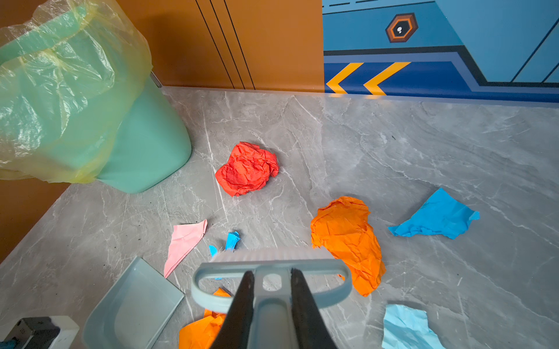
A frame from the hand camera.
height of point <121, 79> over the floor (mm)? It's 205 mm up.
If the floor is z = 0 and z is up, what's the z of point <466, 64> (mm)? It's 45 mm up.
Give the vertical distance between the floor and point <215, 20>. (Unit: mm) It's 152 mm up.
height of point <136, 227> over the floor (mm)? It's 0 mm up.
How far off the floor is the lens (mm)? It's 311 mm up.
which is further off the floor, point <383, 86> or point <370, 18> It's point <370, 18>.
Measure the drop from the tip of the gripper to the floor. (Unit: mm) I'd estimate 208 mm.
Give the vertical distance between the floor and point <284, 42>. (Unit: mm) It's 97 mm up.
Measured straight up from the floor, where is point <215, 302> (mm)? It's 202 mm up.
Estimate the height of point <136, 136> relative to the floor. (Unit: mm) It's 122 mm up.
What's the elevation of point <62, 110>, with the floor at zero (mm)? It's 219 mm up.
